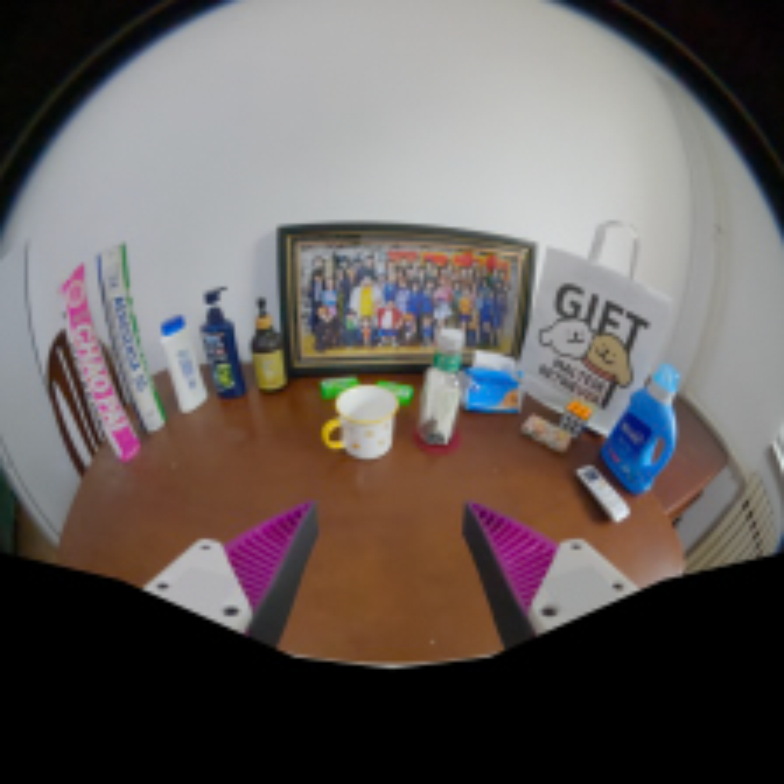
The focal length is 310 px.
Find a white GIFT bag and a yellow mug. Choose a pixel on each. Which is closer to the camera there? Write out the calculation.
White GIFT bag: pixel (596, 334), depth ≈ 50.9 cm
Yellow mug: pixel (369, 421), depth ≈ 44.0 cm
Compare the depths: 44.0 < 50.9
Closer: yellow mug
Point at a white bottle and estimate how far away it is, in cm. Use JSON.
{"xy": [183, 365], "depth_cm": 50.9}
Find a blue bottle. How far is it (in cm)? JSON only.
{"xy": [649, 421], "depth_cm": 38.7}
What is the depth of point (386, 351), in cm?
70.4
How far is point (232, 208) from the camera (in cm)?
53.2
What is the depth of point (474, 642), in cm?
25.2
